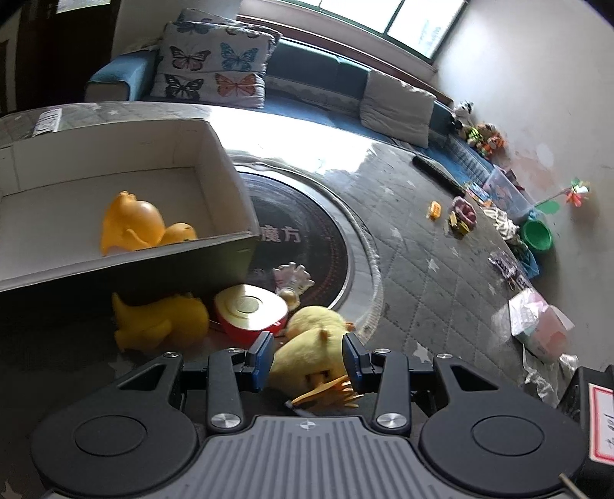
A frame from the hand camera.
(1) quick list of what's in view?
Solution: open box, yellow toys, red and white round item, sofa, cushions, plush toys, green container, black gripper
(2) Could you check if the remote at (435, 173) is closer to the camera than 30 cm?
Solution: Nope.
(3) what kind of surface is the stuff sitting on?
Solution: It's a dark grey tabletop with a diamond-line pattern and small stars.
(4) I want the one farther from the camera, pixel (265, 32) or the orange duck at (134, 224).
Solution: pixel (265, 32)
(5) I'd like the distance from the camera to the small white hand-shaped toy at (293, 278). I need it in cm. Digits only.
Solution: 24.9
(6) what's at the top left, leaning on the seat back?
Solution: It's a pale cushion with a butterfly print.
